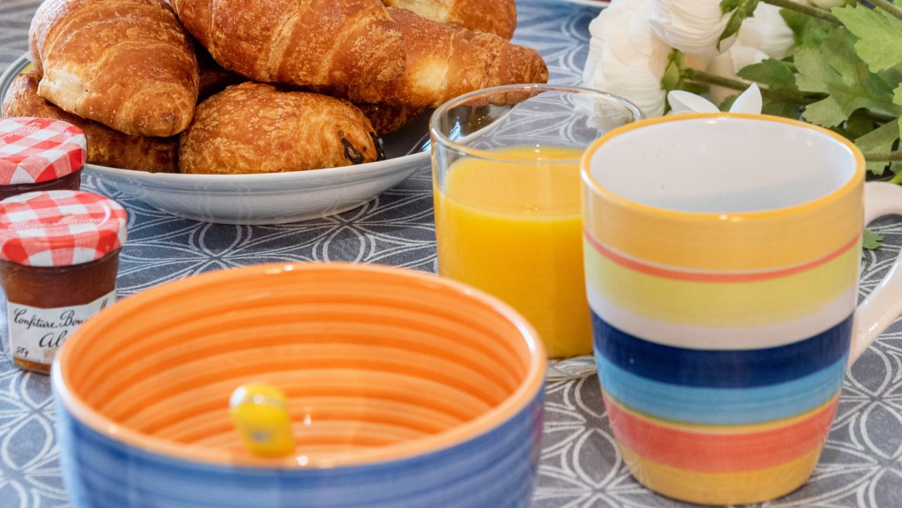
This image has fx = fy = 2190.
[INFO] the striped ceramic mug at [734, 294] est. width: 10.0 cm
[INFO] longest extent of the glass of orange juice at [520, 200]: 10.3 cm
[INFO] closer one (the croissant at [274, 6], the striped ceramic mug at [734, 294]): The striped ceramic mug
